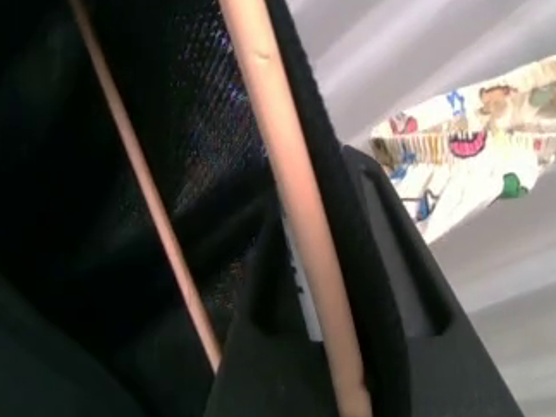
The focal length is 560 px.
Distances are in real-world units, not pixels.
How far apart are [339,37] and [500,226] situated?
1.907 feet

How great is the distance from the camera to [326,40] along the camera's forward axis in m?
1.36

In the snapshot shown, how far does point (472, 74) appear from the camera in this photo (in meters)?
1.08

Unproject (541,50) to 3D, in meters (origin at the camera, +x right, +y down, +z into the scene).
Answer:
(0.470, -0.281, 0.972)

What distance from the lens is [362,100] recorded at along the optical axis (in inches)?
51.31

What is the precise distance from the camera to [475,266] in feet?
3.81

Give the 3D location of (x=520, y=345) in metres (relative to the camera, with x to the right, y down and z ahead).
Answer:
(0.478, 0.268, 1.106)

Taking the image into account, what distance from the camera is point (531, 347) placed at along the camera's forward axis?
3.575 ft

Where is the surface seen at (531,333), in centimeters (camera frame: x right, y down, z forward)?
(49.0, 24.1, 108.6)

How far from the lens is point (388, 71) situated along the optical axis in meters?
1.24

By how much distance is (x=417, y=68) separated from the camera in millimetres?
1180

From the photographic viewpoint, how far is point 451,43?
1107 mm

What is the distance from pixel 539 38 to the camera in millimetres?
973
